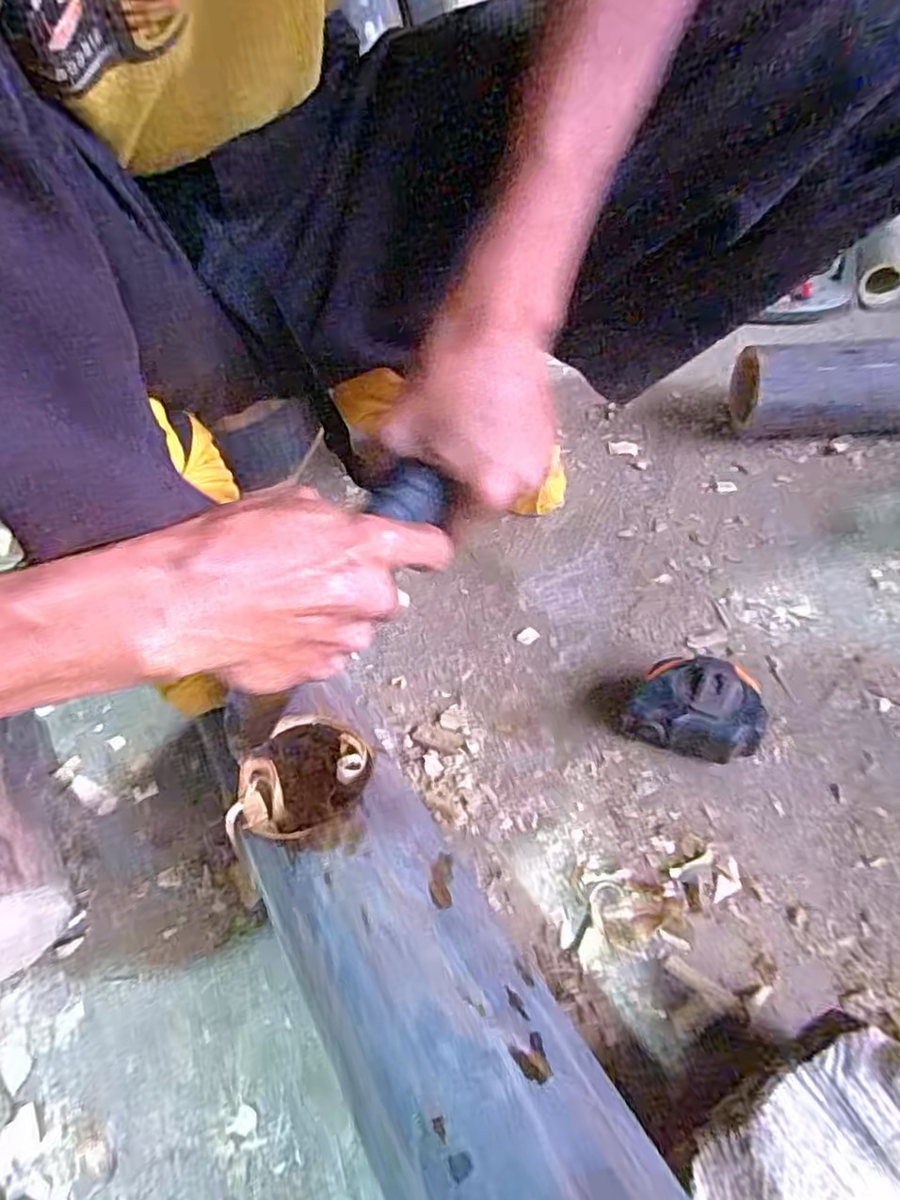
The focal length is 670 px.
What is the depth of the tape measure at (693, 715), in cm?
39.5
